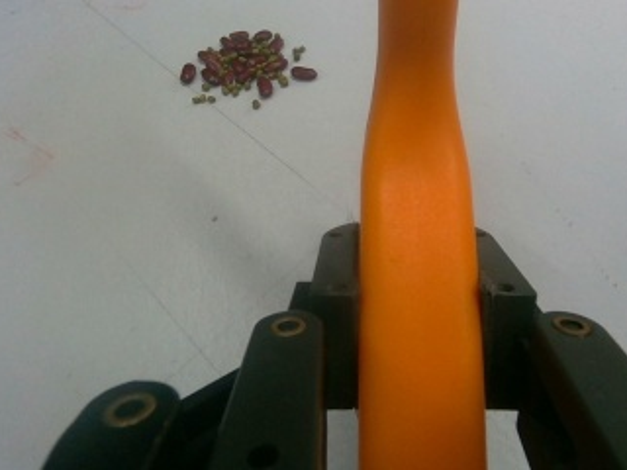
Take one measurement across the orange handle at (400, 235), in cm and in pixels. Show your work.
Actual span ~ 2.3 cm
Edges: (361, 235), (475, 235)
Apparent span = 475 - 361 = 114 px
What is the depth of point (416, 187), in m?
0.09
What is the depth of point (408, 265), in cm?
8.1
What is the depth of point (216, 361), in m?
0.18
